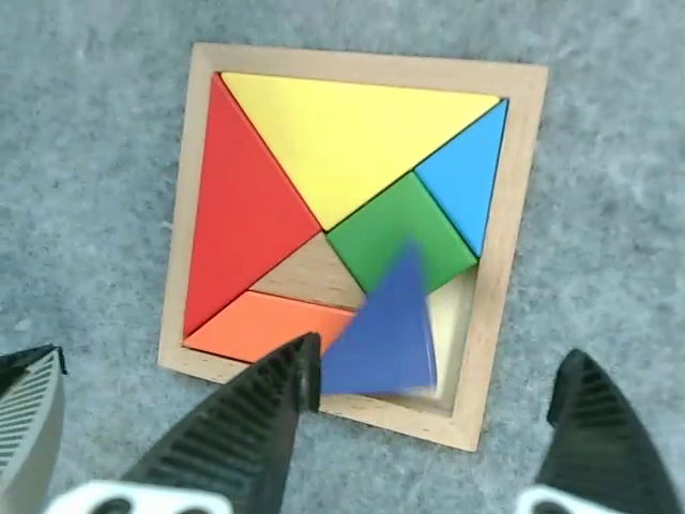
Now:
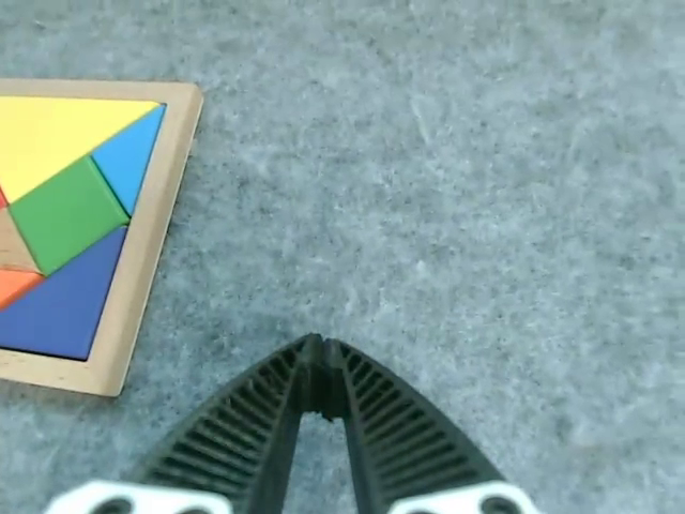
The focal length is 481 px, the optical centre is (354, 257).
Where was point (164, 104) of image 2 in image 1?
[505, 99]
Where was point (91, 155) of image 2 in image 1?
[416, 171]
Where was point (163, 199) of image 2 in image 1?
[515, 236]
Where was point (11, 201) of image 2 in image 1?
[327, 228]
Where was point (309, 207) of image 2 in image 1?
out of view
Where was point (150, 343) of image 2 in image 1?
[504, 391]
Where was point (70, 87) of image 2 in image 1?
[366, 65]
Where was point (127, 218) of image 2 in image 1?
[475, 260]
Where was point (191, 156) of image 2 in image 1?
[533, 166]
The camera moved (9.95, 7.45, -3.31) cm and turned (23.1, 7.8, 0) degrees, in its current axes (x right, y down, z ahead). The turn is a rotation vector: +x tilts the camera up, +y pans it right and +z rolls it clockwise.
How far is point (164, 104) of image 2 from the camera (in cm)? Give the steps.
In image 1: (505, 99)
Lens distortion: small
Corrected for the turn = (505, 99) rotated by (-23.1, -7.8, 0) degrees = (430, 300)
Parallax in x = 430 - 164 = 266 px
Pixels from centre = 430 - 354 = 76 px
Depth = (focal length * move right - pixels from centre * move ahead) / parallax = (481 * 9.95 - 76 * (-3.31)) / 266 = (4785.95 - (-251.56)) / 266 = 5037.51 / 266 = 18.9 cm
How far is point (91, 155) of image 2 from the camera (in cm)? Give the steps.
In image 1: (416, 171)
Lens distortion: small
Corrected for the turn = (416, 171) rotated by (-23.1, -7.8, 0) degrees = (350, 368)
Parallax in x = 350 - 91 = 259 px
Pixels from centre = 350 - 354 = -4 px
Depth = (focal length * move right - pixels from centre * move ahead) / parallax = (481 * 9.95 - (-4) * (-3.31)) / 259 = (4785.95 - 13.24) / 259 = 4772.71 / 259 = 18.4 cm
